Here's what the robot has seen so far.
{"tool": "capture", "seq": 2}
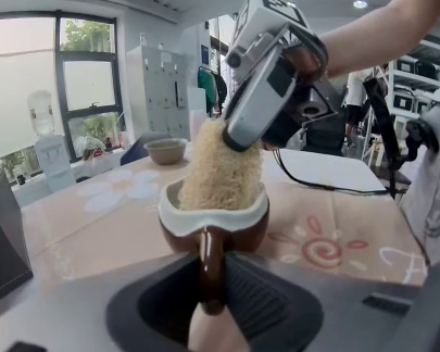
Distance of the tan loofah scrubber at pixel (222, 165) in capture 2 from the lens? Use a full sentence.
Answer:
The distance from the camera to the tan loofah scrubber at pixel (222, 165) in capture 2 is 111 millimeters.
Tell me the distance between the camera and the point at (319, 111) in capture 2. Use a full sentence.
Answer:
Seen from the camera, the point at (319, 111) in capture 2 lies at a depth of 164 millimeters.
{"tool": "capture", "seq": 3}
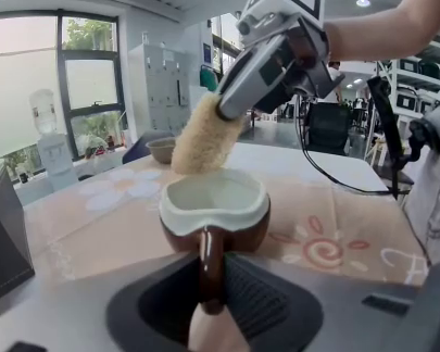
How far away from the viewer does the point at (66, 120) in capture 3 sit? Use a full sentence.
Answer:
The depth at the point at (66, 120) in capture 3 is 1611 millimeters.
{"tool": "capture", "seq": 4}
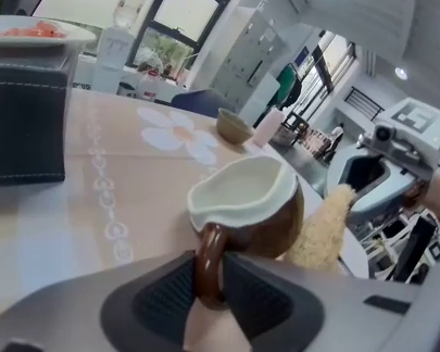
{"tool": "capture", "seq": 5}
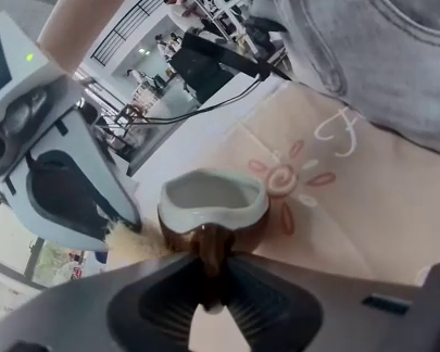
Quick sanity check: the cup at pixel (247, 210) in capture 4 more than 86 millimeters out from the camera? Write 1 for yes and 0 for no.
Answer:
1
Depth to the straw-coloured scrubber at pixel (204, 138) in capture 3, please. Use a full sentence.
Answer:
The distance from the camera to the straw-coloured scrubber at pixel (204, 138) in capture 3 comes out to 162 millimeters.
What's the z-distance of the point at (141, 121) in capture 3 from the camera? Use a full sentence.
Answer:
Along the camera's viewing axis, the point at (141, 121) in capture 3 is 2153 millimeters out.
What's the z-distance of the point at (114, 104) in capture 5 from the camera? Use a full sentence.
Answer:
The range from the camera to the point at (114, 104) in capture 5 is 3877 millimeters.
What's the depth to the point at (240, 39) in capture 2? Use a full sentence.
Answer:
Looking through the camera, the point at (240, 39) in capture 2 is about 153 millimeters away.
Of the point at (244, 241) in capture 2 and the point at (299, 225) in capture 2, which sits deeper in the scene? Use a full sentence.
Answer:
Between the point at (244, 241) in capture 2 and the point at (299, 225) in capture 2, the greater distance from the camera belongs to the point at (299, 225) in capture 2.
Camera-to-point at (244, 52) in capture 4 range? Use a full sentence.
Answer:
The depth at the point at (244, 52) in capture 4 is 1882 millimeters.
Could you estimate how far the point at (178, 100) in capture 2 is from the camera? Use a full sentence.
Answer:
From the lens, the point at (178, 100) in capture 2 is about 2406 millimeters away.
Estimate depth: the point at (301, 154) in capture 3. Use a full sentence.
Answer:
The camera sees the point at (301, 154) in capture 3 at a depth of 435 millimeters.
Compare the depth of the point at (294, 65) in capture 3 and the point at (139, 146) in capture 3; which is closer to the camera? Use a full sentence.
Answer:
Comparing the point at (294, 65) in capture 3 with the point at (139, 146) in capture 3, the nearer to the camera is the point at (294, 65) in capture 3.
